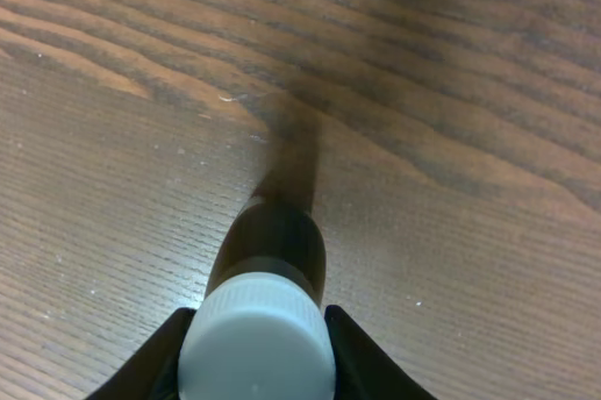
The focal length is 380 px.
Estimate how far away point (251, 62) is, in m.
0.175
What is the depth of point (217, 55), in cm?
17.7
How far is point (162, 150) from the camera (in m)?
0.183
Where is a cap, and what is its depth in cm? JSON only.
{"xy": [256, 350], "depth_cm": 7.3}
